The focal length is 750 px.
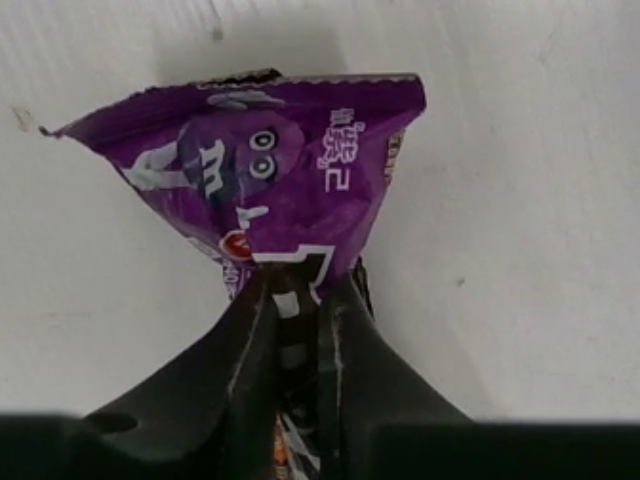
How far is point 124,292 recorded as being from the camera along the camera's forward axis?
0.580 feet

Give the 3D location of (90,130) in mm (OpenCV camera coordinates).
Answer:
(-40, -19, 130)

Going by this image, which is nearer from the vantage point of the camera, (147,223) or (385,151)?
(385,151)

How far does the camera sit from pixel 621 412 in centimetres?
17.3

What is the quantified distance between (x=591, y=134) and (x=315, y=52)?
56mm

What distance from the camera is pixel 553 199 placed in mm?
150

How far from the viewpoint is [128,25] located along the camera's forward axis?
14.6 cm

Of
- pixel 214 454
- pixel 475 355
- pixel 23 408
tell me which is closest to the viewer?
pixel 214 454

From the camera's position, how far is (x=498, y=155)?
0.15 metres

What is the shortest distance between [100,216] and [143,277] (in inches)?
0.69

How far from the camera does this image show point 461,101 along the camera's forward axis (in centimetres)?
14.3

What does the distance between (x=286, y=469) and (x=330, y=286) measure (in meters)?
0.04

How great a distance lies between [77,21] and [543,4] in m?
0.09

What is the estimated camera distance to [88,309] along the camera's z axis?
18.1 cm

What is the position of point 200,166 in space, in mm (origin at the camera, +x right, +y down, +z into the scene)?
(-20, -12, 124)

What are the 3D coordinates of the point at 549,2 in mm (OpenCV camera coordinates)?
(42, -43, 132)

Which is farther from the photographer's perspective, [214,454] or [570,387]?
[570,387]

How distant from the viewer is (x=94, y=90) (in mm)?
153

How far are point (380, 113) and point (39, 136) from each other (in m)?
0.08

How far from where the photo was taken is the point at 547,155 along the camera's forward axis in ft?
0.48

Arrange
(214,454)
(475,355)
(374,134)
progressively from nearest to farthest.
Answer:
(214,454) → (374,134) → (475,355)

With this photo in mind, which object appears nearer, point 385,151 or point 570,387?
point 385,151

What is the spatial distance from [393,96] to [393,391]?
5.2cm
